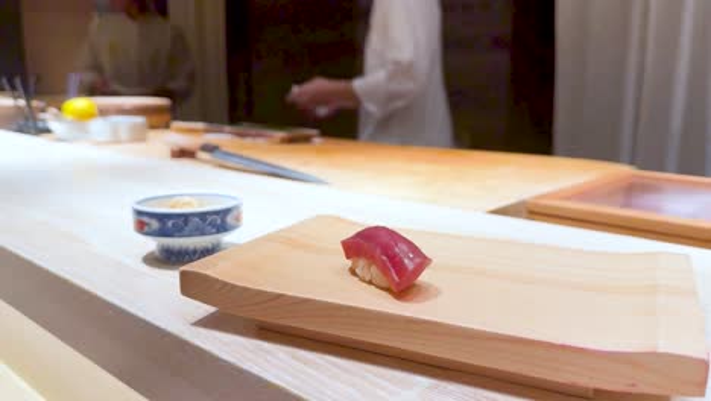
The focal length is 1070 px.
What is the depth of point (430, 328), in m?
0.713
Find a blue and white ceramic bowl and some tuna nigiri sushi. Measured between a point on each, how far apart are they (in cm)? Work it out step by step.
Blue and white ceramic bowl: pixel (187, 224), depth ≈ 84.4 cm
Tuna nigiri sushi: pixel (385, 258), depth ≈ 75.0 cm
Difference across the image ≈ 15.5 cm
Depth difference = 84.4 - 75.0 = 9.4 cm
Total distance = sqrt(difference across the image^2 + depth difference^2) = sqrt(15.5^2 + 9.4^2) = 18.1 cm
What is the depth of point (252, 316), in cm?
75.5
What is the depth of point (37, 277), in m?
0.854
